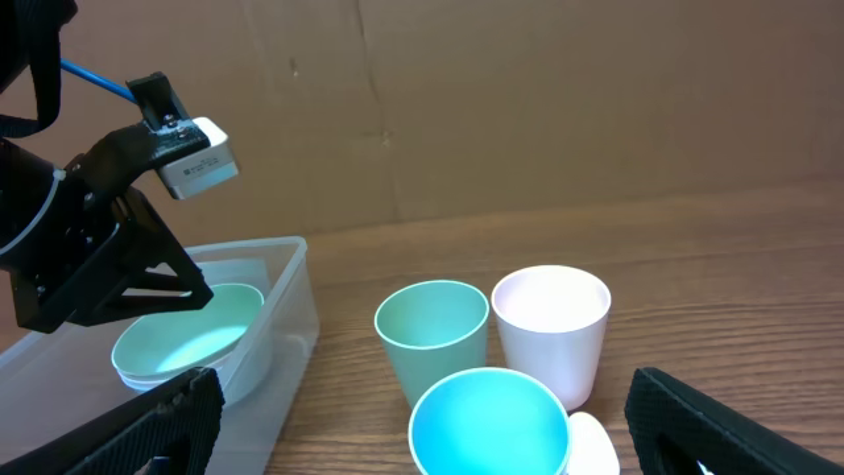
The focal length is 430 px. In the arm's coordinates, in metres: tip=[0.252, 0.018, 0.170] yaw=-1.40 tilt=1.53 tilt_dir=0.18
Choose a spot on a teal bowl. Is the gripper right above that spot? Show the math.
Teal bowl: pixel (488, 429)
Spot straight below the gripper: below the image
Gap right in the image ≈ 0.018 m
Gap up in the image ≈ 0.098 m
Image right, in the arm's axes = (cos(yaw), sin(yaw)) = (cos(-1.40), sin(-1.40)) = (0.170, -0.985)
Image up, in the arm's axes = (-sin(yaw), cos(yaw)) = (0.985, 0.170)
Move = gap right × image right + gap up × image up = 0.018 × (0.170, -0.985) + 0.098 × (0.985, 0.170) = (0.100, -0.001) m
New position = tip + move = (0.252, 0.018) + (0.100, -0.001) = (0.352, 0.017) m
Distance to move = √(0.100² + (-0.001)²) = 0.100 m
Lined up (within 0.02 m)? 0.100 ≥ 0.02, so no
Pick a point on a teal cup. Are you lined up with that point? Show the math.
Teal cup: pixel (431, 316)
Spot straight below the gripper: below the image
Gap right in the image ≈ -0.011 m
Gap up in the image ≈ 0.200 m
Image right, in the arm's axes = (cos(yaw), sin(yaw)) = (cos(-1.40), sin(-1.40)) = (0.170, -0.985)
Image up, in the arm's axes = (-sin(yaw), cos(yaw)) = (0.985, 0.170)
Move = gap right × image right + gap up × image up = -0.011 × (0.170, -0.985) + 0.200 × (0.985, 0.170) = (0.195, 0.045) m
New position = tip + move = (0.252, 0.018) + (0.195, 0.045) = (0.447, 0.063) m
Distance to move = √(0.195² + 0.045²) = 0.200 m
Lined up (within 0.02 m)? 0.200 ≥ 0.02, so no
